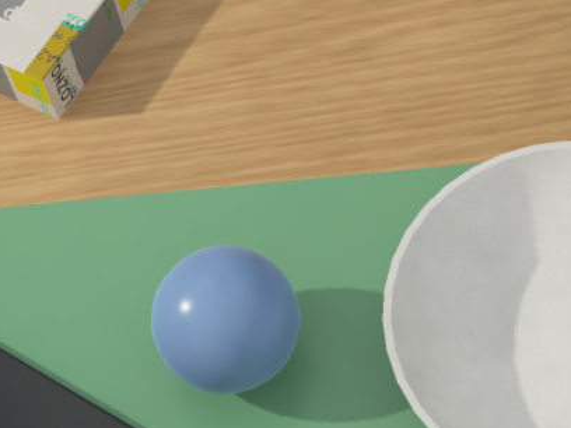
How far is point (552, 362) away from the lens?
0.576m

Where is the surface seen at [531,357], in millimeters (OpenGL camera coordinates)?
(95, -55, -578)

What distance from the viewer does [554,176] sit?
1.947 feet

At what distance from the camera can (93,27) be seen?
66.2 centimetres

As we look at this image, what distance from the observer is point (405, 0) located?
68.1cm

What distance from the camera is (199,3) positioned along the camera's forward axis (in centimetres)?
69.3

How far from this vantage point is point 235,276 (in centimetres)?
55.2

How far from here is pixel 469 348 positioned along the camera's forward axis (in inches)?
22.89

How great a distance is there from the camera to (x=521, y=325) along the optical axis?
1.922 ft

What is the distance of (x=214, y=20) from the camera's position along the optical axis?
27.05 inches

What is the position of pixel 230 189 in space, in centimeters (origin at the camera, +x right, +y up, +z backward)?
(-2.3, 1.0, -63.9)
